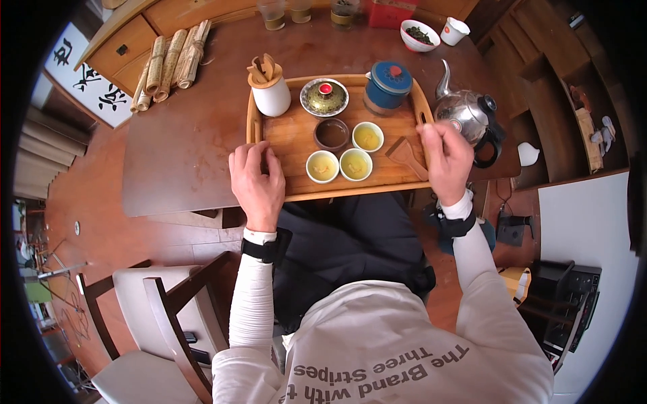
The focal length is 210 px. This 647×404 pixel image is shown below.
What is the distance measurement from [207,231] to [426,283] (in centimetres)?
105.4

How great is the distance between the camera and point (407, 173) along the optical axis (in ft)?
1.267

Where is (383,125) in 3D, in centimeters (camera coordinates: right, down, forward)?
(11.5, -16.3, 39.5)

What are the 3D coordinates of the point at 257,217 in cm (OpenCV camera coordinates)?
(-10.8, 2.0, 30.6)

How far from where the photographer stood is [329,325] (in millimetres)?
314

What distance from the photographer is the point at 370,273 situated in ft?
1.456

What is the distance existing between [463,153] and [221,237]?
1109mm

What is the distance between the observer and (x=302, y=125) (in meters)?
0.386

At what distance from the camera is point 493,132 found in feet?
0.894

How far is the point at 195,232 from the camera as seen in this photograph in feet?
3.166

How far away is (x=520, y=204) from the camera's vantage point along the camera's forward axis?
1.206m

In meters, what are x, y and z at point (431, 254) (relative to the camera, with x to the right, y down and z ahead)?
(0.541, 0.265, 0.964)

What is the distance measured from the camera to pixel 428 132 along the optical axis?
23.7 centimetres

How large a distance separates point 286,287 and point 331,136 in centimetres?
32.4

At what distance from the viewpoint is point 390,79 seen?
28.6 cm
